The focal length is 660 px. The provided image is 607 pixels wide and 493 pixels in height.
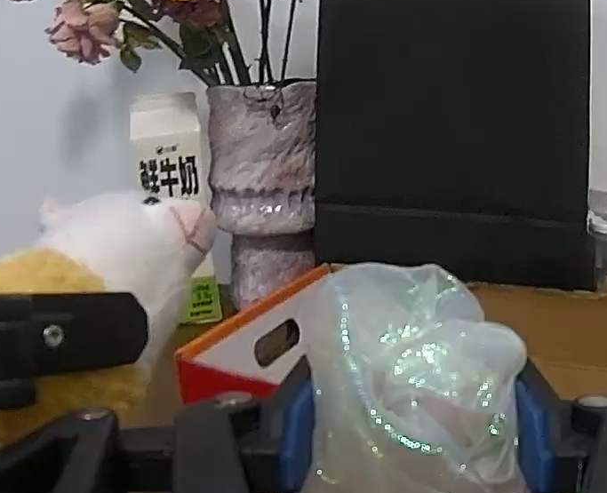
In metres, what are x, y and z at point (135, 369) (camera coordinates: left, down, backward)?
(0.045, 0.032, -0.170)

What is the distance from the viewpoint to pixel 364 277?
0.138 m

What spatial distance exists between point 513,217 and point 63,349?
18.52 inches

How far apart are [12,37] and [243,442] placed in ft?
3.269

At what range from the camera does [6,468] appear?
7.9 centimetres

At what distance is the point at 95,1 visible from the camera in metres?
0.573

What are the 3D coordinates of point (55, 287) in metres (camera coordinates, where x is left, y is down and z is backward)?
(0.065, 0.011, -0.164)

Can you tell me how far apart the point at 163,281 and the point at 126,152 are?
0.708 metres

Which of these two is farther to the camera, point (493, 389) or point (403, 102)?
point (403, 102)

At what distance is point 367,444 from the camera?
11.3 centimetres

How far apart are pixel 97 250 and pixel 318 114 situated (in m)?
0.445

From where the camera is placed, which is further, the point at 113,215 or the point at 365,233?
the point at 365,233

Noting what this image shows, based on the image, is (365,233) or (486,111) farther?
(365,233)

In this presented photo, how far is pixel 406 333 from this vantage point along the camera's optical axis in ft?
0.415

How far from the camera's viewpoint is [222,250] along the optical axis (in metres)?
0.730

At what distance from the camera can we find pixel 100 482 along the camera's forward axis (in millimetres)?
78

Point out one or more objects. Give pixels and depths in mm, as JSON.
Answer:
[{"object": "plush toy", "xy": [121, 250], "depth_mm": 189}, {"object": "crumpled iridescent plastic bag", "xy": [414, 393], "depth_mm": 116}]

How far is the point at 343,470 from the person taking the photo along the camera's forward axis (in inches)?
4.51
